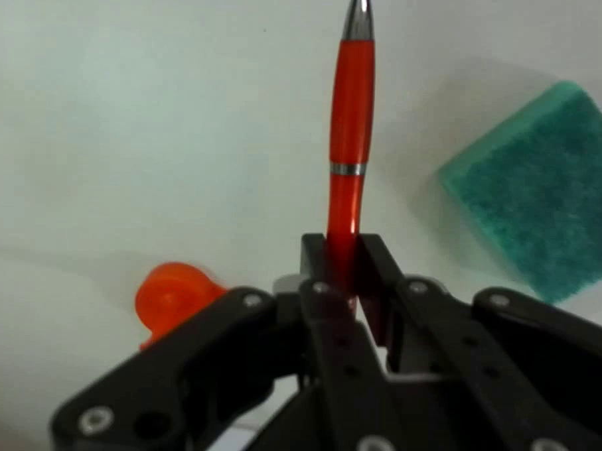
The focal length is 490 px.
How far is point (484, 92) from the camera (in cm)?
20.6
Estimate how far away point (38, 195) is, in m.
0.262
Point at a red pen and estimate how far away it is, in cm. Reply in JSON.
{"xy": [352, 105], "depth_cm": 14.2}
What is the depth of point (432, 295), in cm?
12.5
